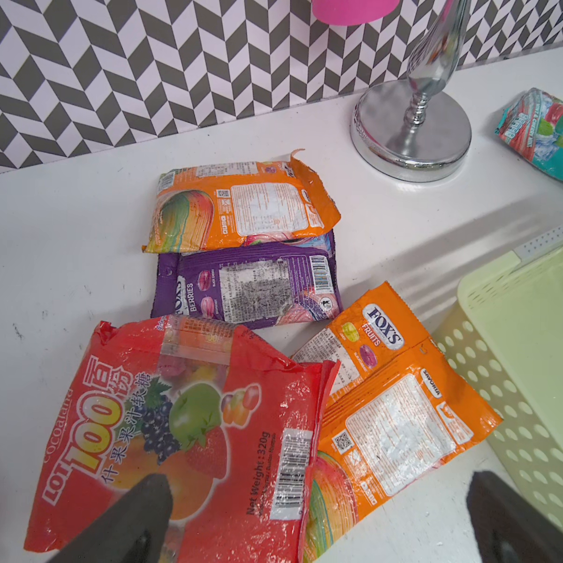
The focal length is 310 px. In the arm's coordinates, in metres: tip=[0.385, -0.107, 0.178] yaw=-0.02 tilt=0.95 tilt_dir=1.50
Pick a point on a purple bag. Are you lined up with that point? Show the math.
Purple bag: at (246, 287)
Going straight down, the gripper lands at: (290, 477)
Gap right in the image ≈ -0.040 m
Gap up in the image ≈ 0.138 m
Image right, in the arm's axes = (cos(yaw), sin(yaw)) = (cos(-0.02), sin(-0.02)) = (1.000, -0.020)
Image up, in the arm's axes = (-sin(yaw), cos(yaw)) = (0.020, 1.000)
Move = gap right × image right + gap up × image up = -0.040 × (1.000, -0.020) + 0.138 × (0.020, 1.000) = (-0.037, 0.139) m
New position = tip + move = (0.385, -0.107) + (-0.037, 0.139) = (0.348, 0.032) m
Distance to move = √((-0.037)² + 0.139²) = 0.144 m
Lined up (within 0.02 m)? 0.144 ≥ 0.02, so no
